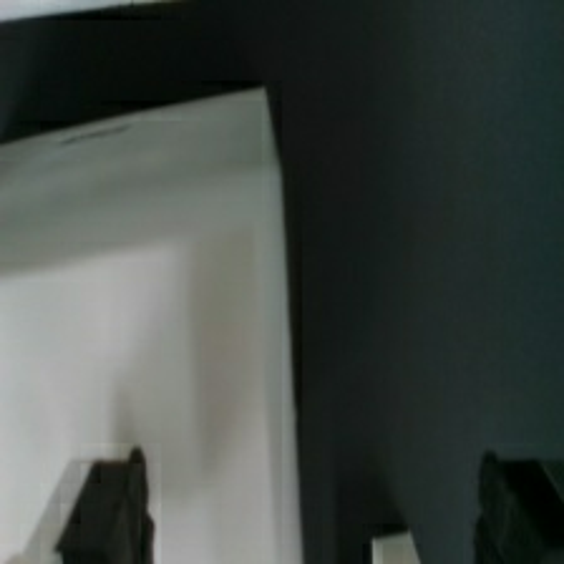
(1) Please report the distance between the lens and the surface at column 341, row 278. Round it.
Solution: Approximately 0.19 m.
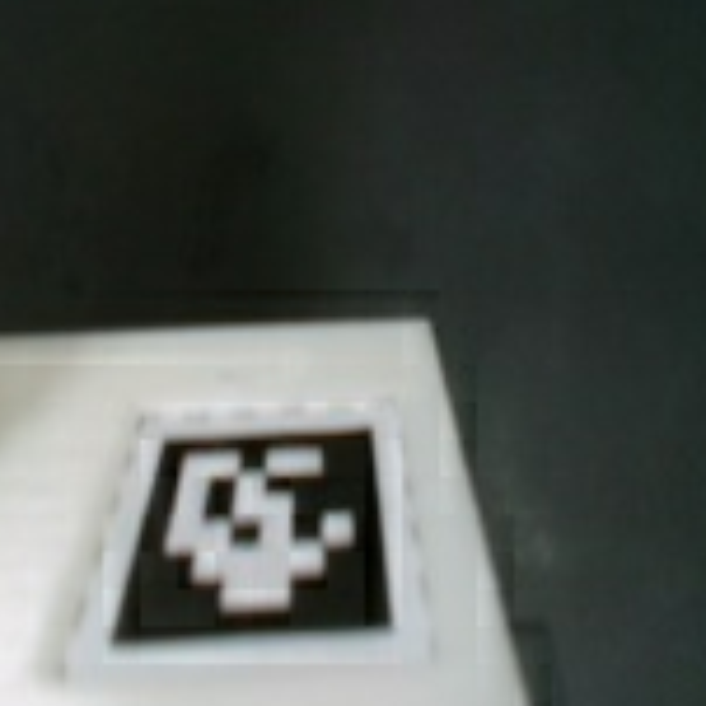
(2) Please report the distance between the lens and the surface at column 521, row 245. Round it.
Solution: Approximately 0.14 m.
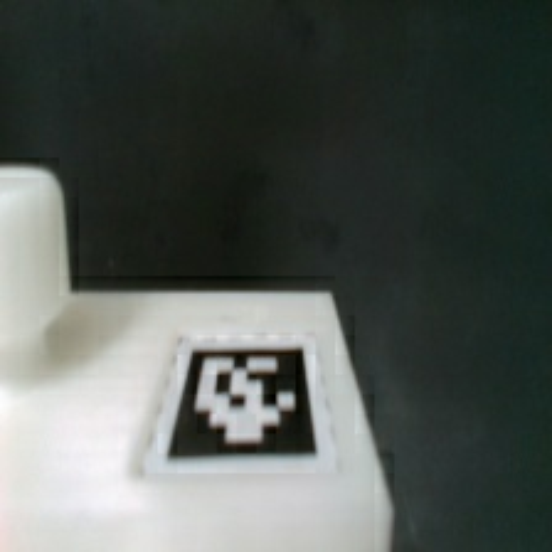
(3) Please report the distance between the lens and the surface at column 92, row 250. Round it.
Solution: Approximately 0.13 m.
